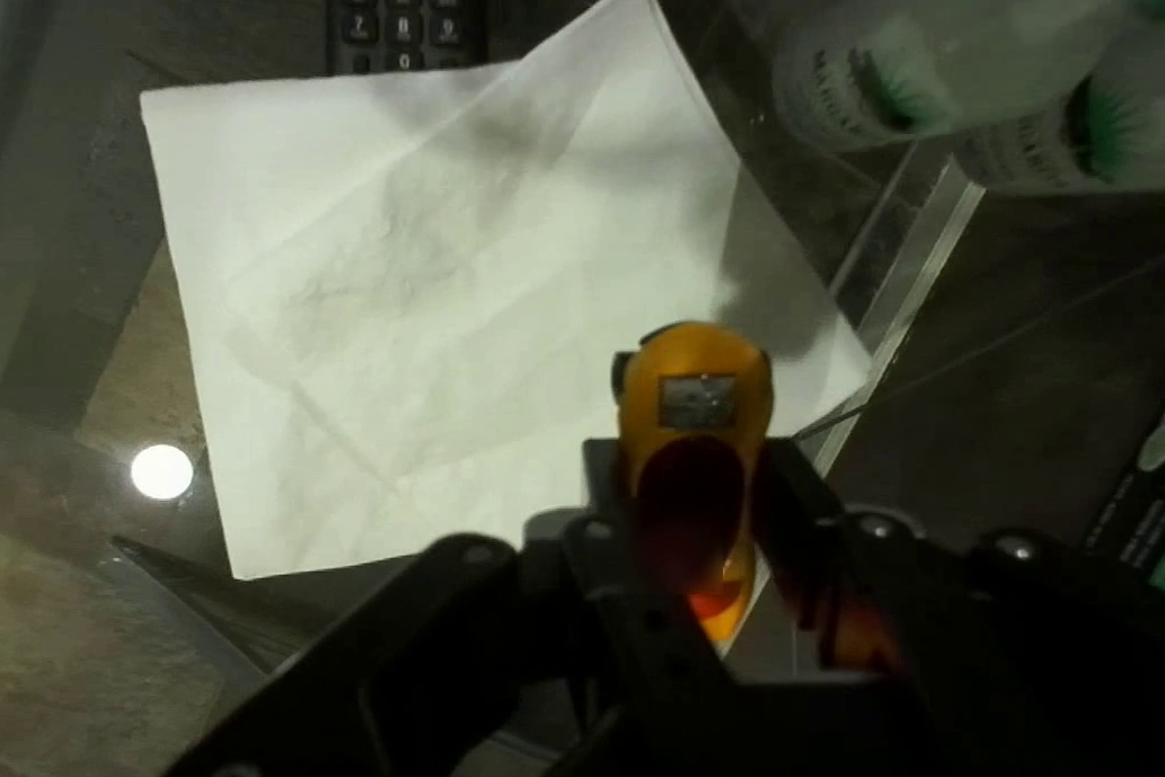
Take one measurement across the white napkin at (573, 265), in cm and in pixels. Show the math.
Actual size ≈ 20.8 cm
Endpoints: (192, 349), (779, 220)
Size in the image = √((779 - 192)² + (349 - 220)²) = 601 px
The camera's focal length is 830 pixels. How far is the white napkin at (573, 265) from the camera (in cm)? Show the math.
Depth = focal length × actual size / size in the image = 830 × 20.8 / 601 = 28.7 cm
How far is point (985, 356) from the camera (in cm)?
34.9
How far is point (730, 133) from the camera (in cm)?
28.2
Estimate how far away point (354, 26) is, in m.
0.244
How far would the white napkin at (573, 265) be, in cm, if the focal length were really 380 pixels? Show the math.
Depth = focal length × actual size / size in the image = 380 × 20.8 / 601 = 13.2 cm
